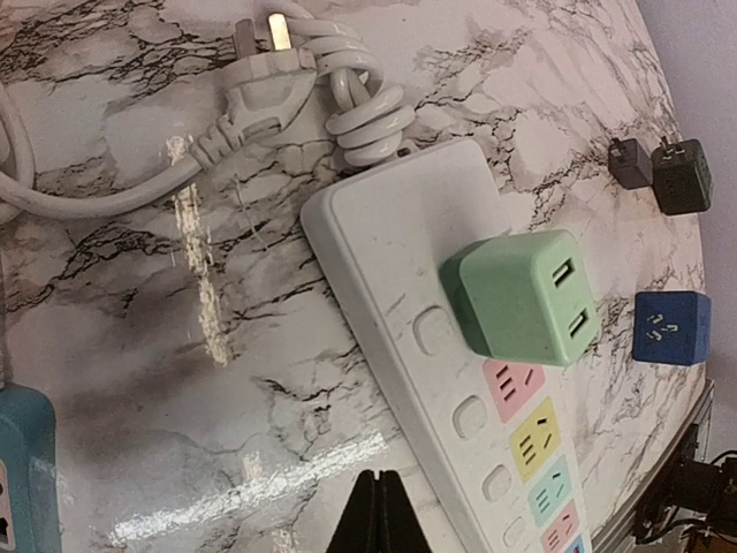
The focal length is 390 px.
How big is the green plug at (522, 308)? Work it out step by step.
True span: about 4.3 cm
Opposite edges: (502, 236), (537, 363)
Span in the image = sqrt((537 - 502)^2 + (363 - 236)^2) = 132 px
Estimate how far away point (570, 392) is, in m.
0.232
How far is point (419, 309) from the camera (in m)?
0.136
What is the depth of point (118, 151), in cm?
11.3
